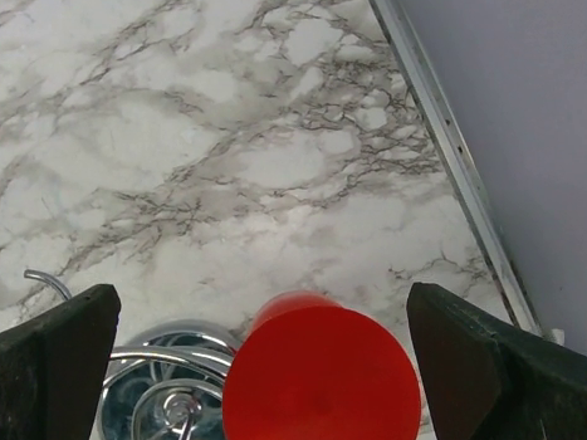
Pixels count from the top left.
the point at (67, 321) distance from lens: 11.2 centimeters
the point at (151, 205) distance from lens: 44.5 centimeters
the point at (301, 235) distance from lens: 45.5 centimeters
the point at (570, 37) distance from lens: 34.8 centimeters
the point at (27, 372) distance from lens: 9.3 centimeters
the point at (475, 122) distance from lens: 49.0 centimeters
